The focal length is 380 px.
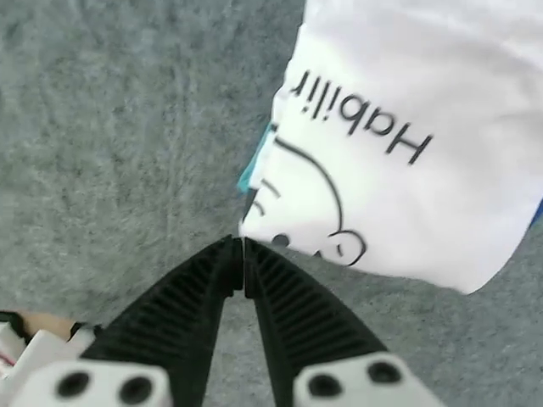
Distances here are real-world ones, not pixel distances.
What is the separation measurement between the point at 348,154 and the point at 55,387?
157 millimetres

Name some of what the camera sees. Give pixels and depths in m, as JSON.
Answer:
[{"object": "white shirt", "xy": [407, 128], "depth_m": 0.186}]

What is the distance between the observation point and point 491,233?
206 millimetres

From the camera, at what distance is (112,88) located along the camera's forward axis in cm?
21.4

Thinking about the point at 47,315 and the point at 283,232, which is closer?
the point at 283,232

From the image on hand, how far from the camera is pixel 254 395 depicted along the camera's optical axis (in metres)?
0.305

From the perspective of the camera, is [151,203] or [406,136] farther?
[151,203]

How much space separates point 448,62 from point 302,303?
0.120 meters

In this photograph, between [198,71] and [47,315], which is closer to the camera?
[198,71]

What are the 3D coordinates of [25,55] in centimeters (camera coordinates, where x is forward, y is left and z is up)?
(20.6, 12.8, 7.6)

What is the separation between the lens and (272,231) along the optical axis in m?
0.208

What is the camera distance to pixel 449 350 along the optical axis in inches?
11.94

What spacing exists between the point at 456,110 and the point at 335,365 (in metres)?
0.141

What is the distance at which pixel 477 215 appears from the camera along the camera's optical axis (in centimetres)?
20.3

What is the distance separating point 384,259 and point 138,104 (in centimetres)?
16.3

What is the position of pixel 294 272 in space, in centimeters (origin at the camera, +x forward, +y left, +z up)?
(11.7, -0.9, -2.2)

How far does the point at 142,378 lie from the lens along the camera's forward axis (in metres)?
0.074

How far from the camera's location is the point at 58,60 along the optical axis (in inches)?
8.17
